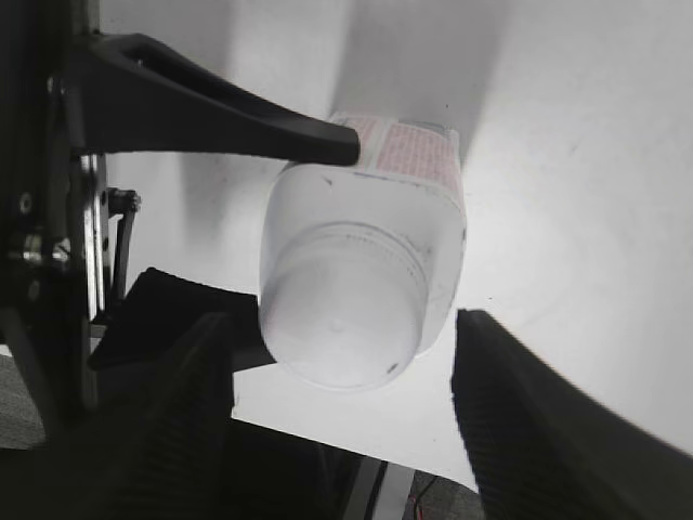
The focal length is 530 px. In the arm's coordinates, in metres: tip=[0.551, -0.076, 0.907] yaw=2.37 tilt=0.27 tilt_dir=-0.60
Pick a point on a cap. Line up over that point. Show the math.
Cap: pixel (341, 326)
Where the gripper would land: (344, 350)
Gap right in the image ≈ -0.001 m
Gap up in the image ≈ 0.007 m
Image right, in the arm's axes = (cos(yaw), sin(yaw)) = (cos(2.37), sin(2.37)) = (-0.717, 0.697)
Image up, in the arm's axes = (-sin(yaw), cos(yaw)) = (-0.697, -0.717)
Move = gap right × image right + gap up × image up = -0.001 × (-0.717, 0.697) + 0.007 × (-0.697, -0.717) = (-0.004, -0.006) m
Goal = tip + move = (0.551, -0.076) + (-0.004, -0.006) = (0.547, -0.082) m
Distance to move = √((-0.004)² + (-0.006)²) = 0.007 m
Lined up before the move (within 0.02 m)? 0.007 < 0.02, so yes
